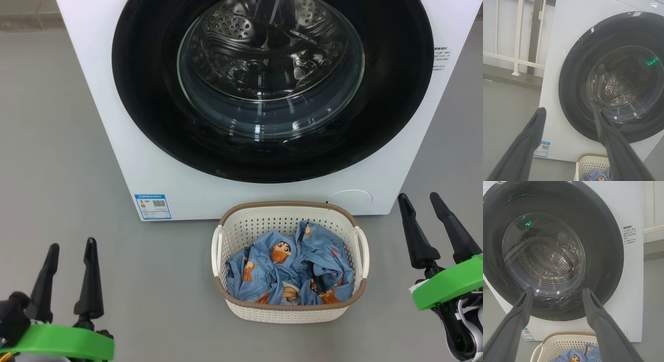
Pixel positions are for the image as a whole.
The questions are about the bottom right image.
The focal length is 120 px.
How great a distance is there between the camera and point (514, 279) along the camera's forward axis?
468 millimetres

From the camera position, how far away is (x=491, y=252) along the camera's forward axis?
15.83 inches

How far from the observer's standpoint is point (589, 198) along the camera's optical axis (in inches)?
11.06

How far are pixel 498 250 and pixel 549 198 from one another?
253mm

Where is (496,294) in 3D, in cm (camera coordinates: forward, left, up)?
(51.7, 35.7, -10.7)

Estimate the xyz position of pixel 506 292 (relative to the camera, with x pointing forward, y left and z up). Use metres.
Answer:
(0.463, 0.273, -0.083)

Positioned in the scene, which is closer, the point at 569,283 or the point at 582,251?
the point at 582,251

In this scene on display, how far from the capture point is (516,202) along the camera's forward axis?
31.6 cm

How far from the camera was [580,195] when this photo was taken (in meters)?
0.281

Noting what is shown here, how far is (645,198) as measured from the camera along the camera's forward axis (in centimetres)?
111.6

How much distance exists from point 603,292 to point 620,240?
6.13 inches

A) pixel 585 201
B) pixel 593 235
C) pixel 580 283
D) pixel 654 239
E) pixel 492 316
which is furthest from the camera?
pixel 654 239

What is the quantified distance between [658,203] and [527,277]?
4.147 ft

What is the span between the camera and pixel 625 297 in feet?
1.450

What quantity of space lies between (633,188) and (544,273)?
36.0 cm

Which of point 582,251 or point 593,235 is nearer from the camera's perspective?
point 593,235

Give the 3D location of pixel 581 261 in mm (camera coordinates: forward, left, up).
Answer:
(410, -24, 32)

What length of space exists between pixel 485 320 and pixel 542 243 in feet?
3.255

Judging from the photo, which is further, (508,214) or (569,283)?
(569,283)

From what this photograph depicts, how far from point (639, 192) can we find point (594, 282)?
0.797 ft

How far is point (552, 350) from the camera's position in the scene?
1.702 feet

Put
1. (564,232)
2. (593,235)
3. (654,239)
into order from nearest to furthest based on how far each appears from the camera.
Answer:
(593,235) → (564,232) → (654,239)

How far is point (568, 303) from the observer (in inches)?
17.47
